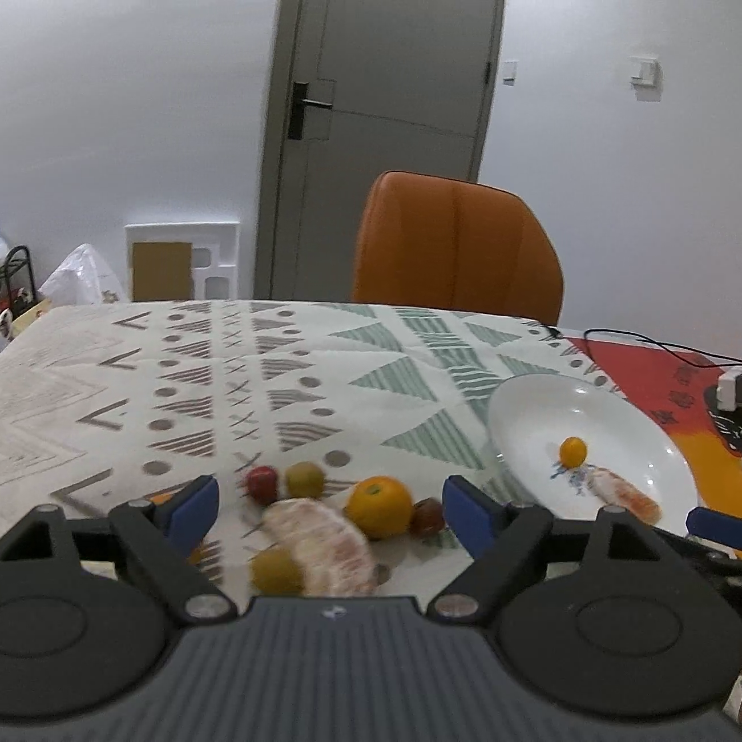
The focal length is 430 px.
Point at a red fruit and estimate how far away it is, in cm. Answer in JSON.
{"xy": [262, 490], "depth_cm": 25.0}
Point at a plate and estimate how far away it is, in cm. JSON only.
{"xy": [535, 410], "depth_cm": 35.0}
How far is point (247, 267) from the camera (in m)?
1.658
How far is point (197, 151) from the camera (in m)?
1.375
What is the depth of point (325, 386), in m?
0.372
